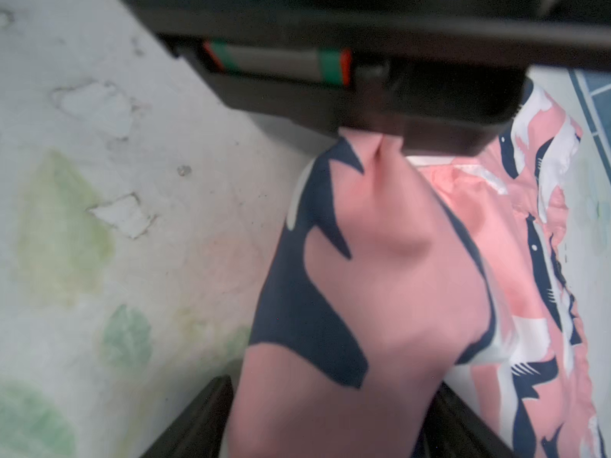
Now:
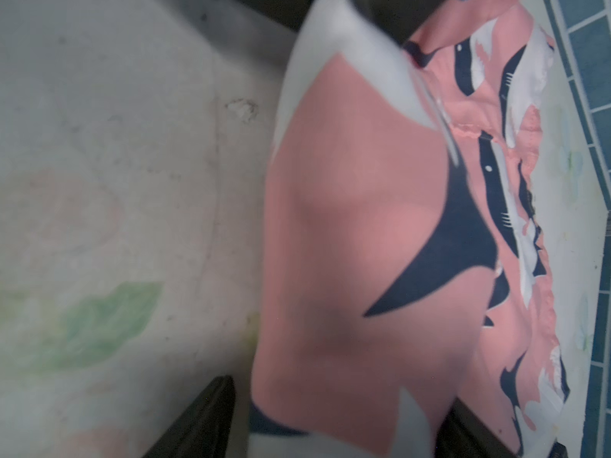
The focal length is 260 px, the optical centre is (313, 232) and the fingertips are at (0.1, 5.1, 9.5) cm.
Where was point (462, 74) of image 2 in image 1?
[508, 160]
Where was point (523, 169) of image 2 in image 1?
[553, 242]
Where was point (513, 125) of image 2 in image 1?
[544, 202]
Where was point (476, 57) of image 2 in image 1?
[517, 147]
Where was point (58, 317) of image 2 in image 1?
[223, 339]
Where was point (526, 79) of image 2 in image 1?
[552, 164]
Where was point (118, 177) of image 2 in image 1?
[262, 236]
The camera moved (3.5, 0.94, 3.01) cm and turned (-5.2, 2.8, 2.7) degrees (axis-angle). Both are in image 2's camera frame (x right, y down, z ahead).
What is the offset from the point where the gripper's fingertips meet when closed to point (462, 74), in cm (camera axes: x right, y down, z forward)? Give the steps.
Match in image 1: (508, 160)
Lens distortion: small, but non-square pixels can throw off triangulation
Depth ≈ 15.5 cm
Right of the camera ≈ 8.9 cm
Down from the camera ≈ -8.9 cm
Offset = (right, down, depth) - fingertips = (8.9, -8.9, 15.5) - (0.1, 5.1, 9.5) = (8.8, -14.0, 6.0) cm
Between the fingers? no
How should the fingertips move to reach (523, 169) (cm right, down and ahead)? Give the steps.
Match in image 1: (553, 242)
Lens distortion: small, but non-square pixels can throw off triangulation
Depth ≈ 20.5 cm
Right of the camera ≈ 16.6 cm
Down from the camera ≈ -4.7 cm
Offset = (right, down, depth) - fingertips = (16.6, -4.7, 20.5) - (0.1, 5.1, 9.5) = (16.5, -9.8, 11.0) cm
Between the fingers? no
